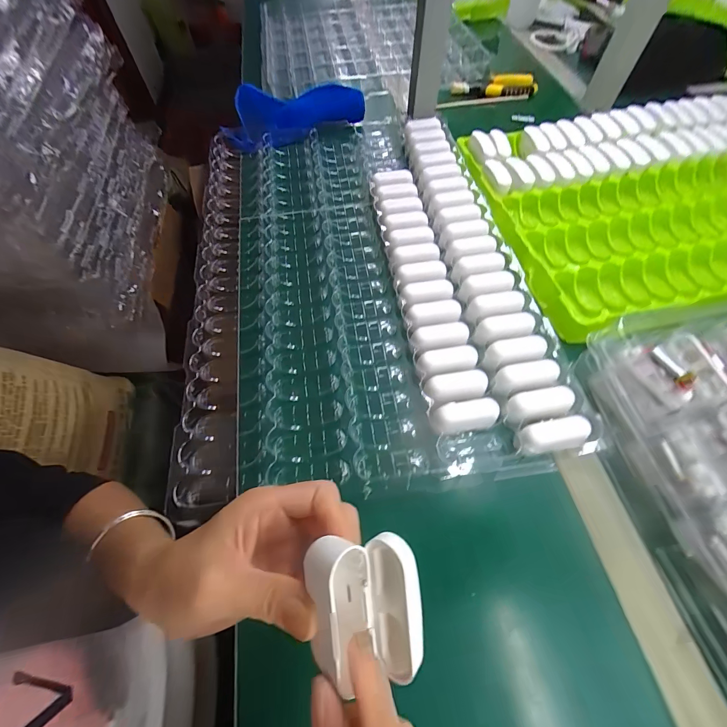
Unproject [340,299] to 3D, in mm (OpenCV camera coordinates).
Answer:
(-28, -75, 390)

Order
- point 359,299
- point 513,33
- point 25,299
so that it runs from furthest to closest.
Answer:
point 513,33 → point 25,299 → point 359,299

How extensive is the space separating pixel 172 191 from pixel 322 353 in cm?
113.4

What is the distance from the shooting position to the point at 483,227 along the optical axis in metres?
0.43

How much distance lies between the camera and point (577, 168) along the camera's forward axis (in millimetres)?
469

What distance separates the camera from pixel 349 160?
51.9 centimetres

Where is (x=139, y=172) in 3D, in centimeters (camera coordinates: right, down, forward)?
(-59.0, -50.3, 87.2)

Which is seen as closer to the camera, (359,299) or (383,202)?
(359,299)

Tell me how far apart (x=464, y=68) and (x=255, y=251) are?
0.57m

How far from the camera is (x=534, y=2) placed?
716 mm

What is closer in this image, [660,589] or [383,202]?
[660,589]

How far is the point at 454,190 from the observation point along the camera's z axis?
0.46 metres

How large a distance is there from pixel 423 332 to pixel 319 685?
282 mm

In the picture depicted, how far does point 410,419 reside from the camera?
33.2 cm

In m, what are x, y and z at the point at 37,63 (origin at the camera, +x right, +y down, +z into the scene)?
(-0.571, -0.527, 0.581)

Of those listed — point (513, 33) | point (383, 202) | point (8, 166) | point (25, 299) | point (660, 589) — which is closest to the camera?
point (660, 589)

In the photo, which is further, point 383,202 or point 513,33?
point 513,33

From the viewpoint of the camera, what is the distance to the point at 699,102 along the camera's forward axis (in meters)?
0.54

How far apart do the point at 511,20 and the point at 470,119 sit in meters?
0.31

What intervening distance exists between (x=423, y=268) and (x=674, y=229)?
35.8 cm

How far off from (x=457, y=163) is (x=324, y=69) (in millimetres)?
377

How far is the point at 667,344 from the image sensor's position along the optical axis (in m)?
0.31

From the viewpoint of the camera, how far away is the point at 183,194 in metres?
1.17
